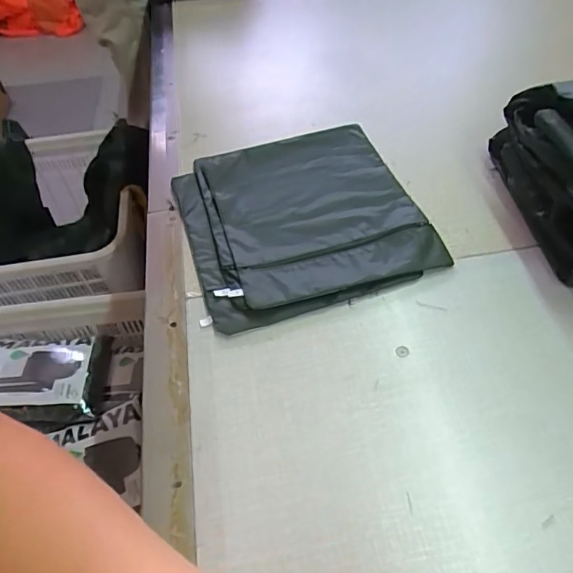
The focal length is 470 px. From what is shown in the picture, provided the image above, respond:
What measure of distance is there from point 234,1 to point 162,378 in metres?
1.086

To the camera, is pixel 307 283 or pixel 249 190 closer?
pixel 307 283

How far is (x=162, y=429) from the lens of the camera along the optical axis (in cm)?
47.8

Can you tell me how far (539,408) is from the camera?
1.575 ft

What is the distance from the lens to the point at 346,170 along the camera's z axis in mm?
728

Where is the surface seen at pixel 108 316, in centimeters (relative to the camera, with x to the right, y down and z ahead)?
(-42.1, 7.1, 112.4)

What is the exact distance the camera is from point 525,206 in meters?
0.643

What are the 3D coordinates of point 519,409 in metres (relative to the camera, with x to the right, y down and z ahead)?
(0.236, 0.125, 0.481)

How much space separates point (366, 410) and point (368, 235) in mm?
242

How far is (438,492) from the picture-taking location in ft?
1.410

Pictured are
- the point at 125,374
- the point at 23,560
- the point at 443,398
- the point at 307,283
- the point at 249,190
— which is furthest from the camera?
the point at 125,374

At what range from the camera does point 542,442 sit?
45.8 cm

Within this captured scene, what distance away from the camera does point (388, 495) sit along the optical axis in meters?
0.430

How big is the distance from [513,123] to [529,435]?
0.432 metres

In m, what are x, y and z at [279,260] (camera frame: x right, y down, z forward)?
(-0.009, -0.033, 0.612)

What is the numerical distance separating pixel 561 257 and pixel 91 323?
985mm

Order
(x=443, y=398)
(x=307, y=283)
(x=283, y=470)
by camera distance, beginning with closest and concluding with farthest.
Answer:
1. (x=283, y=470)
2. (x=443, y=398)
3. (x=307, y=283)

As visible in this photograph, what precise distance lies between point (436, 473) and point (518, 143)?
18.03 inches

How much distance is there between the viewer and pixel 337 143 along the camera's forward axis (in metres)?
0.770

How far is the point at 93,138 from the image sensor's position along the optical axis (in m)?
1.506

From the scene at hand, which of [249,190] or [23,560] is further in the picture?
[249,190]

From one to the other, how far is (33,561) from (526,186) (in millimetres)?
662

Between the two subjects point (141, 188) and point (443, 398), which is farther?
point (141, 188)
